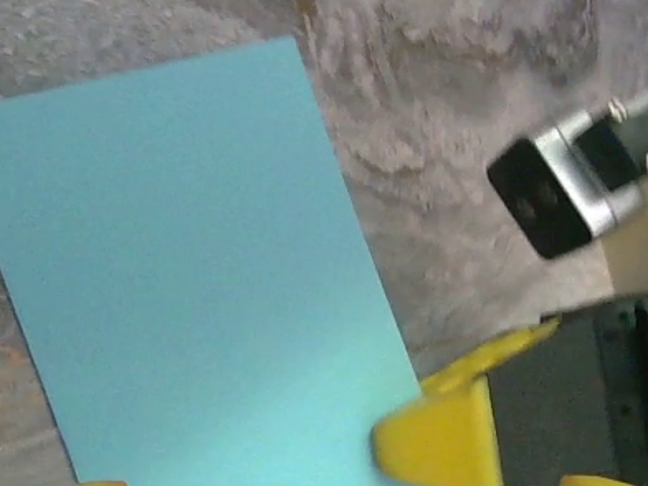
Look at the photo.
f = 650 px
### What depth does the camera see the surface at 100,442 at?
around 169 millimeters

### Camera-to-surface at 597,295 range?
around 355 millimeters

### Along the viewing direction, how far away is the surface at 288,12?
around 249 millimeters

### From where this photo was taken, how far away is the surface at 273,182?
around 192 millimeters

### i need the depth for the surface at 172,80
around 187 millimeters

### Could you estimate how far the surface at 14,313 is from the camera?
around 166 millimeters

